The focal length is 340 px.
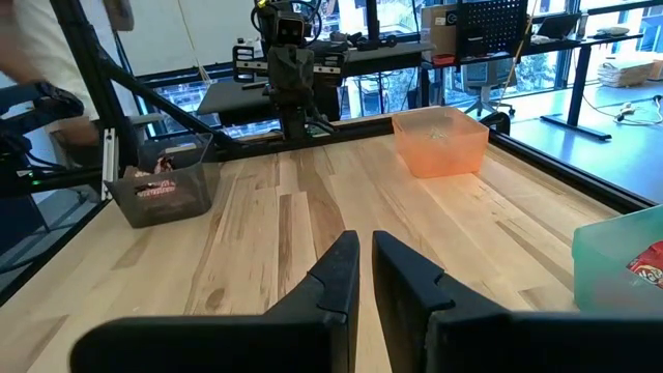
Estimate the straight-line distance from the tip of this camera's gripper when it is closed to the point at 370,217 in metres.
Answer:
0.36

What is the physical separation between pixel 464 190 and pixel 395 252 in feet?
1.46

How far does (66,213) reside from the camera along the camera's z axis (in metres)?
2.84

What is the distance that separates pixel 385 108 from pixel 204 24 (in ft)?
5.84

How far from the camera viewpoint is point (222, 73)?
295.6 cm

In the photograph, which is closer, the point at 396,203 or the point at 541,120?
the point at 396,203

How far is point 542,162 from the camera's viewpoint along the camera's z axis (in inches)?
20.89

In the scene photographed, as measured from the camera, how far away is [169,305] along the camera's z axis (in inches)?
13.75

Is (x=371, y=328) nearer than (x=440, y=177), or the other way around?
(x=371, y=328)

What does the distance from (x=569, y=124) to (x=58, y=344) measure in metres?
3.70

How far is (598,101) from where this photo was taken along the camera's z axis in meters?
3.42

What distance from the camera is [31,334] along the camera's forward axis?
0.34 m

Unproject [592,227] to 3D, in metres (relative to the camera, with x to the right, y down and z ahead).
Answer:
(0.209, 0.033, 0.275)

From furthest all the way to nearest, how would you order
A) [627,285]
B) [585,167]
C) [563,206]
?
[585,167] > [563,206] > [627,285]

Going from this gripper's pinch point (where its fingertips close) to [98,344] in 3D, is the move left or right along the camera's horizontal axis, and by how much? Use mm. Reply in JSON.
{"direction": "left", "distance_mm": 36}

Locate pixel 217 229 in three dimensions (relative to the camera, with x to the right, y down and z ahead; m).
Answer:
(-0.173, 0.060, 0.480)

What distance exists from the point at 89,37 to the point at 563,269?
0.82m

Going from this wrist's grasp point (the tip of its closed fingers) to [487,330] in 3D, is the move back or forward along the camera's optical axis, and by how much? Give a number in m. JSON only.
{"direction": "back", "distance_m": 0.069}

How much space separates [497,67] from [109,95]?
3.16 meters

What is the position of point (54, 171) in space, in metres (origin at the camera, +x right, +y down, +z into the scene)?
(-0.633, -0.036, 0.742)

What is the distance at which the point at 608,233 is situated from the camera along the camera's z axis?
0.28 meters

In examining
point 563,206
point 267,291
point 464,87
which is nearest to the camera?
point 267,291

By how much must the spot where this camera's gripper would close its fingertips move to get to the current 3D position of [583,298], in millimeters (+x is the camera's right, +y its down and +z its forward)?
(192, 74, 166)

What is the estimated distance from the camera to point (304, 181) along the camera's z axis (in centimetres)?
59.5

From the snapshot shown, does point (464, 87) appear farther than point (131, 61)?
Yes

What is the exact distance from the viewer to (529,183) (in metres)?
0.49

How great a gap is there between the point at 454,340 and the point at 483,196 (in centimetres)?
46.5
